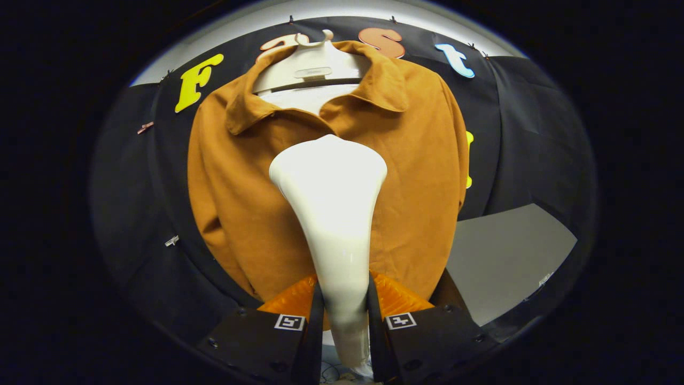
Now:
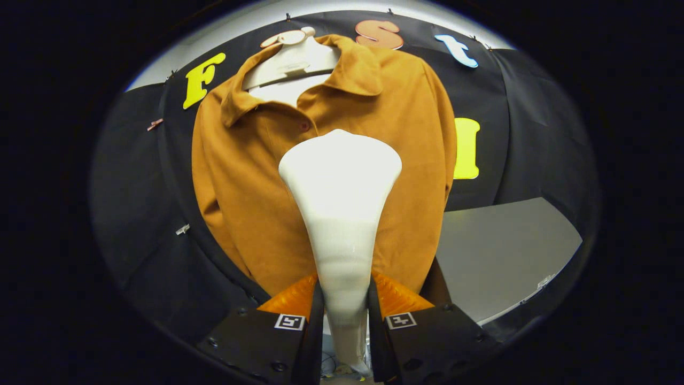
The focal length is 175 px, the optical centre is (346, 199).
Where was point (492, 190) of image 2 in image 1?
[484, 199]
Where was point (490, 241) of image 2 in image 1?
[492, 249]
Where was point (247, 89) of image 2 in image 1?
[256, 92]
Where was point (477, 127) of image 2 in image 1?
[471, 138]
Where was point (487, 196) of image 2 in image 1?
[478, 205]
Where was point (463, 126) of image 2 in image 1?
hidden
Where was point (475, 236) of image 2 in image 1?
[478, 244]
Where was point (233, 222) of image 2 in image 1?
[238, 242]
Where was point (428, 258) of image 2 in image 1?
[440, 269]
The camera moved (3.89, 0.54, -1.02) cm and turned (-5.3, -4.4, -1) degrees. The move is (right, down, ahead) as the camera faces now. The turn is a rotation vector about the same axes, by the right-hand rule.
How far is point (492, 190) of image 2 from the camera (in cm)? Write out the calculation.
Same point in image 1: (484, 199)
Lens distortion: too large to triangulate
Estimated depth ~ 73.4 cm
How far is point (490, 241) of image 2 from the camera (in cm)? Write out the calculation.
Same point in image 1: (492, 249)
Lens distortion: too large to triangulate
Estimated depth ~ 27.1 cm
